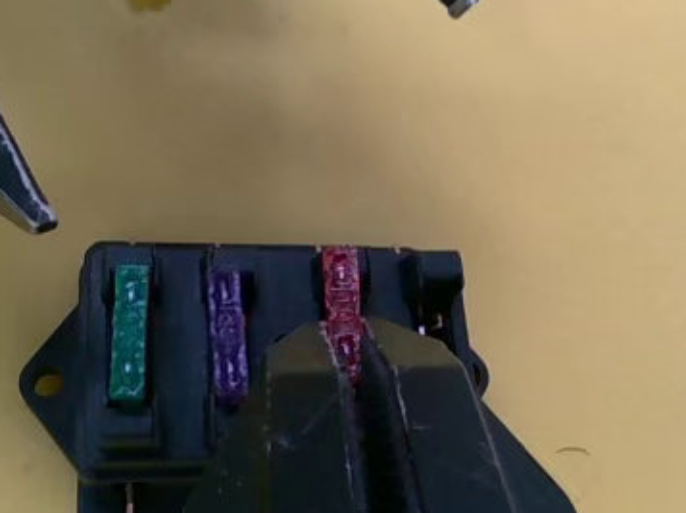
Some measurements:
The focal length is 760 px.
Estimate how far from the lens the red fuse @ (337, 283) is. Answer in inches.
4.7
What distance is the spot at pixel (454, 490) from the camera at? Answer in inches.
2.6
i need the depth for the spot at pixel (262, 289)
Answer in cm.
11.9
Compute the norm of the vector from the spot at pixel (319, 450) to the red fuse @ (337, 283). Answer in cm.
5.4
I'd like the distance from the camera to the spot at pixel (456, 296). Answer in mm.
123
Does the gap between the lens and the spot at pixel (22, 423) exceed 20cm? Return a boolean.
false
